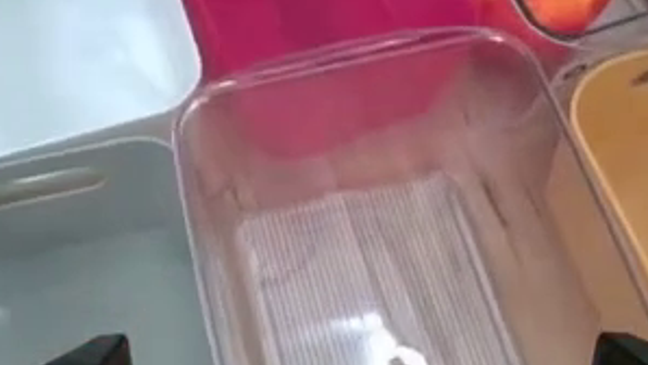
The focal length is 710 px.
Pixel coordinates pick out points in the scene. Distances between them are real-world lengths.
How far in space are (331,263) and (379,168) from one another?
0.062 metres

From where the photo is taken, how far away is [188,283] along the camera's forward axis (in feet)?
1.169

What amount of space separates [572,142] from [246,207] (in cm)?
16.5

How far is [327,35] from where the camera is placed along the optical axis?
0.432m

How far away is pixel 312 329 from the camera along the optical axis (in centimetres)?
34.9

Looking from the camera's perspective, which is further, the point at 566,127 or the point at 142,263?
the point at 142,263

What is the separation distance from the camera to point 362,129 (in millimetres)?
376

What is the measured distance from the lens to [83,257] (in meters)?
0.358

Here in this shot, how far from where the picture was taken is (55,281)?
0.354 metres

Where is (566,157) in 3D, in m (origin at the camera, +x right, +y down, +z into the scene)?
(0.109, -0.011, 0.327)

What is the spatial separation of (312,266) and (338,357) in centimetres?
5.0

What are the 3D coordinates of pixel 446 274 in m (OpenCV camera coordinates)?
(0.063, 0.048, 0.364)

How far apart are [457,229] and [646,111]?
11.5 centimetres

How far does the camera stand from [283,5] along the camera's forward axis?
44.2cm

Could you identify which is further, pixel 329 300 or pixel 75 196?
pixel 329 300

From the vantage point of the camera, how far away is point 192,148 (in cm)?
29.7

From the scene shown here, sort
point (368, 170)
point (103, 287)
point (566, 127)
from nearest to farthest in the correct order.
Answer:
point (566, 127) → point (103, 287) → point (368, 170)

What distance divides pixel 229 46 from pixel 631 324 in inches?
10.46

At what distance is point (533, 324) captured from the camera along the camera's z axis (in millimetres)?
353

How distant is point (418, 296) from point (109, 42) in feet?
0.761

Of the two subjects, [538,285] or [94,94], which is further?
[94,94]

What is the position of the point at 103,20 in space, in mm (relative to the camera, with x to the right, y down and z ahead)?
(-132, -96, 427)

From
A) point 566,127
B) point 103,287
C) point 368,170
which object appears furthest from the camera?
point 368,170
